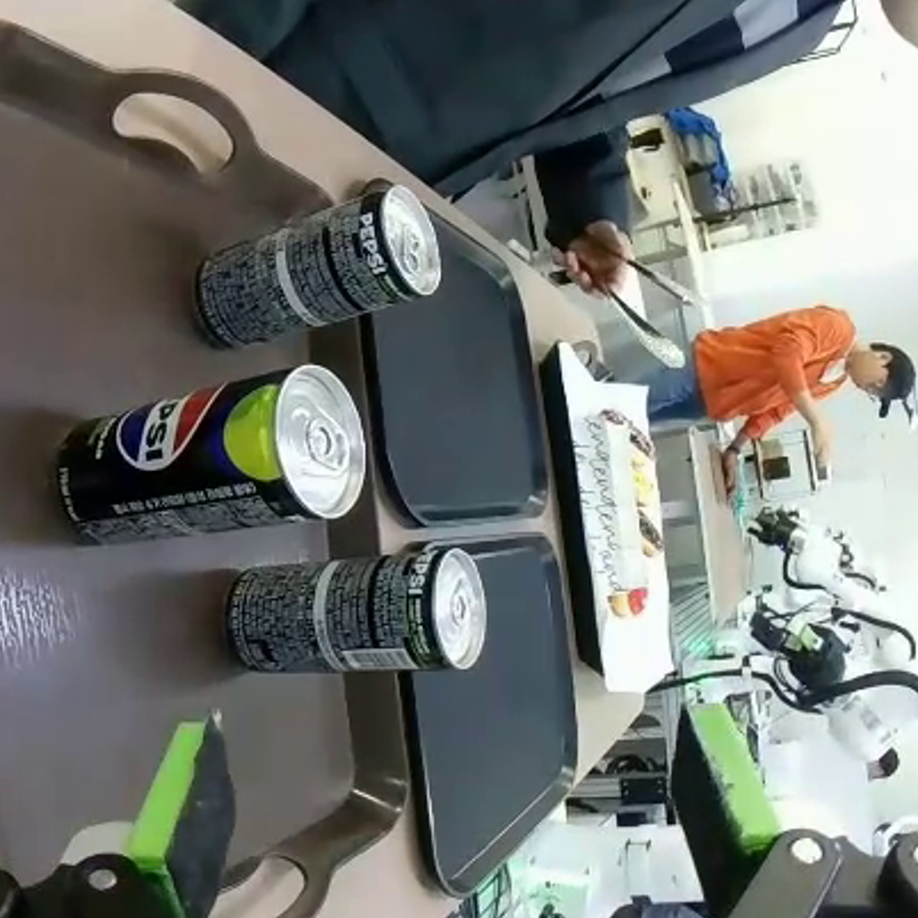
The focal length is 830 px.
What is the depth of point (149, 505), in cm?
28.3
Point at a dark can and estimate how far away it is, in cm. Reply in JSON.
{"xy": [407, 613], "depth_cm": 33.0}
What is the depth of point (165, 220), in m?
0.392
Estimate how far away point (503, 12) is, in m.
0.596
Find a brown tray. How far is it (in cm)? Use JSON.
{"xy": [78, 227], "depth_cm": 33.9}
